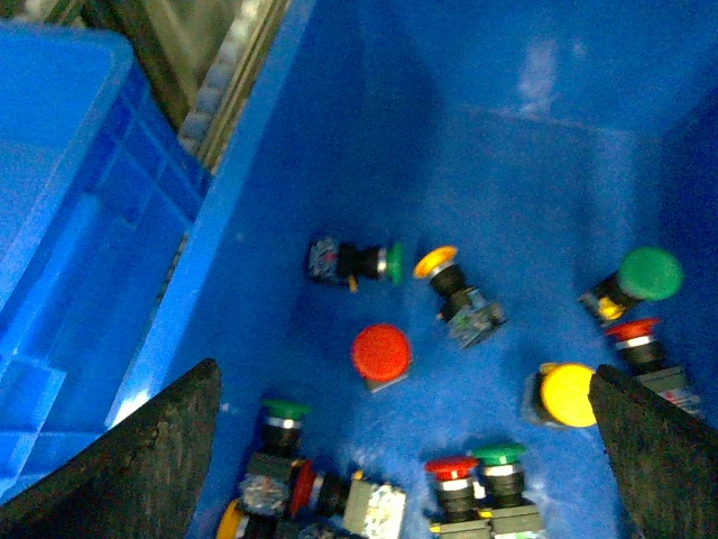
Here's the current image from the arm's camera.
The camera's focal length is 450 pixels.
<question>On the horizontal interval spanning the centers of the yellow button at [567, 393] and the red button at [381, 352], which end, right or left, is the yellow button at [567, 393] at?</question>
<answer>right</answer>
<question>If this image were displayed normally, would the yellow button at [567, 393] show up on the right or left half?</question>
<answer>right</answer>
